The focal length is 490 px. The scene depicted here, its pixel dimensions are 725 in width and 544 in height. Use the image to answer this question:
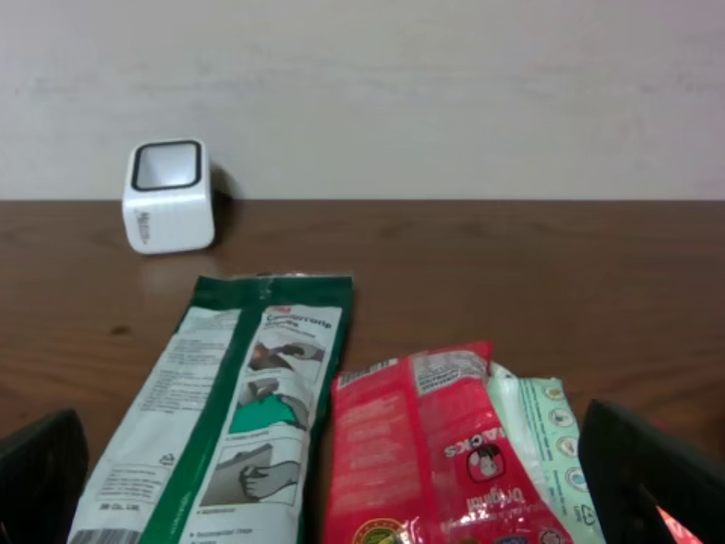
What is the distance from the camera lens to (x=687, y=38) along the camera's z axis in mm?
511

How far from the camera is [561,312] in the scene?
1.350 feet

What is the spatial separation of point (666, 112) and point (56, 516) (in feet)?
2.103

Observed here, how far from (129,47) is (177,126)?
0.097 m

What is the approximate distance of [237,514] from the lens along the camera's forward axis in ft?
0.769

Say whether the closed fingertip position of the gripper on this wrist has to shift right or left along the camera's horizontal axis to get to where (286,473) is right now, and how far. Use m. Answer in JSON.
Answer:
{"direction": "left", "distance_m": 0.032}

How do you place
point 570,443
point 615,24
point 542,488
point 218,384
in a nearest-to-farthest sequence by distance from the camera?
point 542,488, point 570,443, point 218,384, point 615,24

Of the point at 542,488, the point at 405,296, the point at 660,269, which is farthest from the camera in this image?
the point at 660,269

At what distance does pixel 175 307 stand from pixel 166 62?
0.297 m

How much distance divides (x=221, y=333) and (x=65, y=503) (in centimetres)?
28.2

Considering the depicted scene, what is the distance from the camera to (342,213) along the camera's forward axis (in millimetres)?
575

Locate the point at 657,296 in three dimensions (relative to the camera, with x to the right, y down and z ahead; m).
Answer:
(0.248, 0.021, 0.431)

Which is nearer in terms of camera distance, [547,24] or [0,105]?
[547,24]

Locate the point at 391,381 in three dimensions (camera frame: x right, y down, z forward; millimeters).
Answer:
(17, 64, 289)

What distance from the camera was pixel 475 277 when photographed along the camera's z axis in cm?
45.7

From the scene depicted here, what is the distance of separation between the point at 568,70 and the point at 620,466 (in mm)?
533

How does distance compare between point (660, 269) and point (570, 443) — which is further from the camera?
point (660, 269)

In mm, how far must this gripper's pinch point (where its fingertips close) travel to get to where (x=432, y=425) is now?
172

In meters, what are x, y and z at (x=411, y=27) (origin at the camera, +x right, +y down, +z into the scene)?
(0.050, -0.253, 0.510)

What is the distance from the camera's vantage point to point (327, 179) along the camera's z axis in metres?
0.601

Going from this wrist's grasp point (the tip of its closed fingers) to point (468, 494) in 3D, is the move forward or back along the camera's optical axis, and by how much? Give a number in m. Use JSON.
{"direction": "forward", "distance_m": 0.130}

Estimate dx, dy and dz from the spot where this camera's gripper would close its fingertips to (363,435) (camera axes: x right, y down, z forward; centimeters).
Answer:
(0.8, 5.5, 17.3)

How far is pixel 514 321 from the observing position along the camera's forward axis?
40.1cm

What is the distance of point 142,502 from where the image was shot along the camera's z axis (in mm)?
247

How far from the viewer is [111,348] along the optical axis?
37.3cm

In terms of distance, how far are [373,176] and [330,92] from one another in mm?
110

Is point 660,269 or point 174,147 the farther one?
point 174,147
